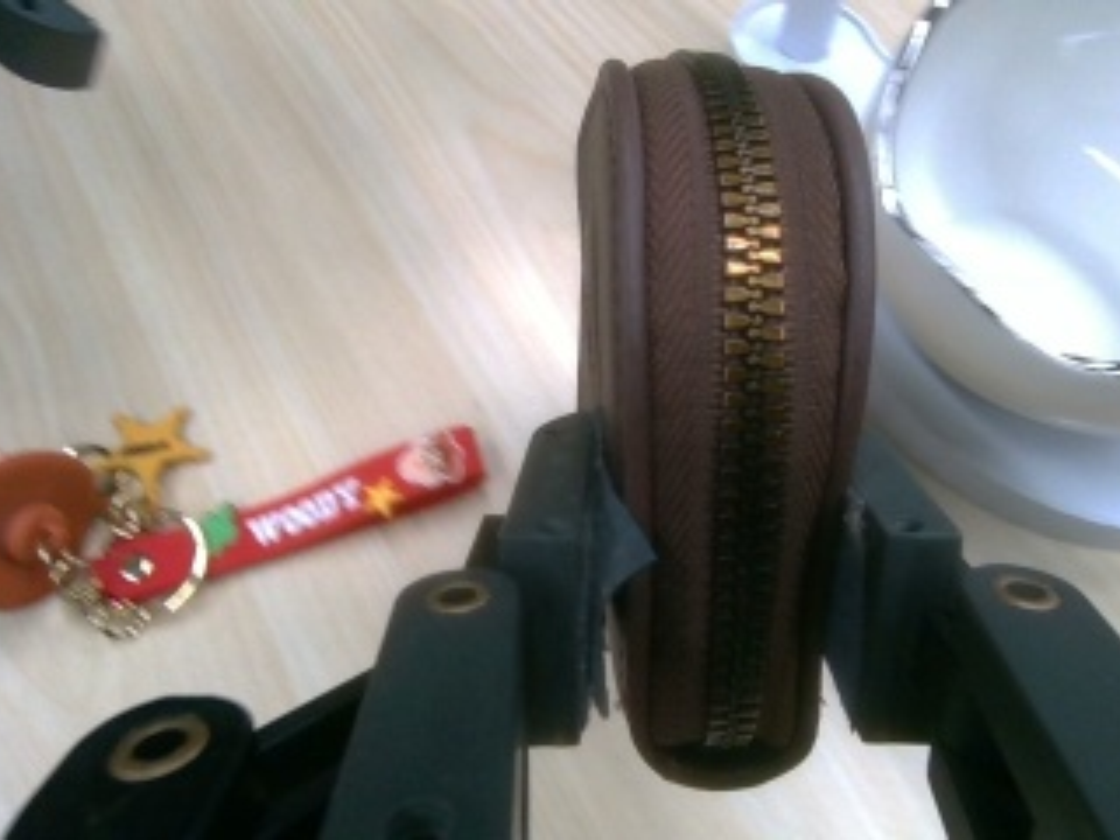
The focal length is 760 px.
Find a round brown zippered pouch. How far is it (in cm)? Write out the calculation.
Position in the image: (726, 183)
Edge pixels: (603, 420), (859, 420)
Apparent size = 859 − 603 = 256 px
Physical size ≈ 2.8 cm
Depth = focal length × physical size ÷ apparent size = 760 × 2.8 ÷ 256 = 8.3 cm
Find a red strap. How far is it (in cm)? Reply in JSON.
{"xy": [425, 470], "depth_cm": 20.8}
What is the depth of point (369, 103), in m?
0.29
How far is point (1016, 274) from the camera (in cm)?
22.8
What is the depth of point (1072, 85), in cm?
21.6
